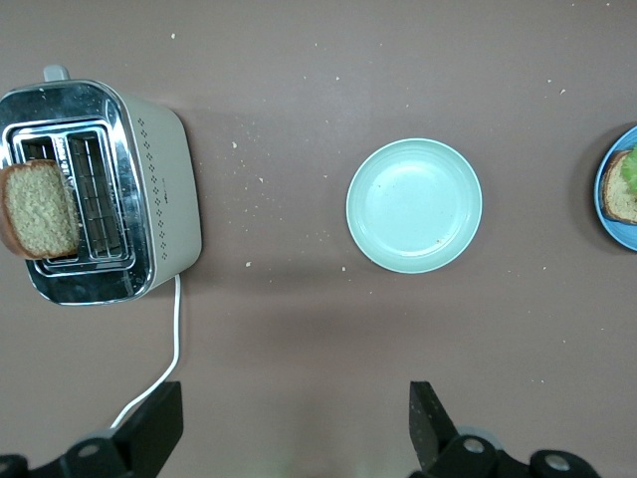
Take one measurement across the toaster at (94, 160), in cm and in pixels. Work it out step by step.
Real size ~ 24.3 cm
Opposite edges: (78, 79), (122, 300)
Apparent size = sqrt((122 - 78)**2 + (300 - 79)**2) = 225 px
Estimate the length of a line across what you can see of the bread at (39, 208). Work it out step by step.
Real size ~ 10.7 cm
Opposite edges: (39, 159), (39, 258)
Apparent size = 258 - 159 = 99 px
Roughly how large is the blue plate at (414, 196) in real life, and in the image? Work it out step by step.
Real size ~ 19.6 cm
Opposite edges: (346, 206), (481, 206)
Apparent size = 481 - 346 = 135 px
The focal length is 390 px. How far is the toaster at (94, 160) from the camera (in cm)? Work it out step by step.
Depth = focal length * real size / apparent size = 390 * 24.3 / 225 = 42.1 cm
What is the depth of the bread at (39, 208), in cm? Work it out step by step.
Depth = focal length * real size / apparent size = 390 * 10.7 / 99 = 42.2 cm
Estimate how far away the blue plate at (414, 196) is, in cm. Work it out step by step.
Depth = focal length * real size / apparent size = 390 * 19.6 / 135 = 56.6 cm
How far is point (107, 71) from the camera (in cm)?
57.1
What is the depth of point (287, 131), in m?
0.58
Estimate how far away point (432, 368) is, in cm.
63.2
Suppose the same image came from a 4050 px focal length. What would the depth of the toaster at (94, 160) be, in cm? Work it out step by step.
Depth = focal length * real size / apparent size = 4050 * 24.3 / 225 = 437.4 cm
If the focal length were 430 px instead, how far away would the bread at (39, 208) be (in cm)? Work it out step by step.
Depth = focal length * real size / apparent size = 430 * 10.7 / 99 = 46.5 cm
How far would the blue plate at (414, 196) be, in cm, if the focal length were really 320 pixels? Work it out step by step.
Depth = focal length * real size / apparent size = 320 * 19.6 / 135 = 46.5 cm
